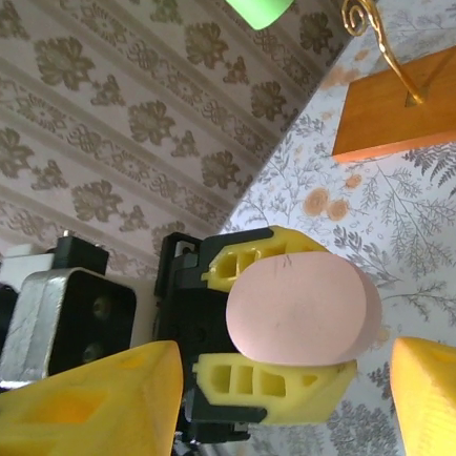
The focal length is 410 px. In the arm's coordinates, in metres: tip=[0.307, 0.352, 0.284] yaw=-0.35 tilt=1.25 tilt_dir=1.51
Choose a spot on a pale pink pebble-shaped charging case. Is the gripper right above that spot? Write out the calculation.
Pale pink pebble-shaped charging case: at (302, 310)
Where the gripper would land: right of the image
Error right in the image ≈ -0.022 m
Error up in the image ≈ 0.032 m
Image right, in the arm's axes = (cos(yaw), sin(yaw)) = (cos(-0.35), sin(-0.35)) = (0.939, -0.343)
Image up, in the arm's axes = (-sin(yaw), cos(yaw)) = (0.343, 0.939)
Move = error right × image right + error up × image up = -0.022 × (0.939, -0.343) + 0.032 × (0.343, 0.939) = (-0.010, 0.038) m
Goal = tip + move = (0.307, 0.352) + (-0.010, 0.038) = (0.297, 0.390) m
Length of the move = √((-0.010)² + 0.038²) = 0.039 m
Lined up (within 0.02 m)? 0.039 ≥ 0.02, so no
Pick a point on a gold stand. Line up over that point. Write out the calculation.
Gold stand: at (436, 94)
Where the gripper would land: right of the image
Error right in the image ≈ 0.021 m, after correcting for the viewing angle (in raw pixels, the point is left of the landing spot)
Error up in the image ≈ 0.342 m
Image right, in the arm's axes = (cos(yaw), sin(yaw)) = (cos(-0.35), sin(-0.35)) = (0.939, -0.343)
Image up, in the arm's axes = (-sin(yaw), cos(yaw)) = (0.343, 0.939)
Move = error right × image right + error up × image up = 0.021 × (0.939, -0.343) + 0.342 × (0.343, 0.939) = (0.137, 0.314) m
Goal = tip + move = (0.307, 0.352) + (0.137, 0.314) = (0.444, 0.666) m
Length of the move = √(0.137² + 0.314²) = 0.343 m
Lined up before the move (within 0.02 m)? 0.343 ≥ 0.02, so no
